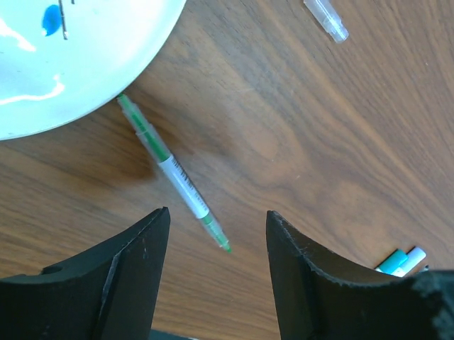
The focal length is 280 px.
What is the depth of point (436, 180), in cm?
26.2
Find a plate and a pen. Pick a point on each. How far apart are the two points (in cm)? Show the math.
Plate: pixel (57, 78), depth ≈ 12.1 cm
Pen: pixel (149, 136), depth ≈ 14.7 cm
Gap across the image ≈ 4.0 cm
Depth gap = 14.7 - 12.1 = 2.6 cm
Total distance = √(gap across the image² + depth gap²) = √(4.0² + 2.6²) = 4.8 cm
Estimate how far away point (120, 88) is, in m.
0.127
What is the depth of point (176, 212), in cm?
18.2
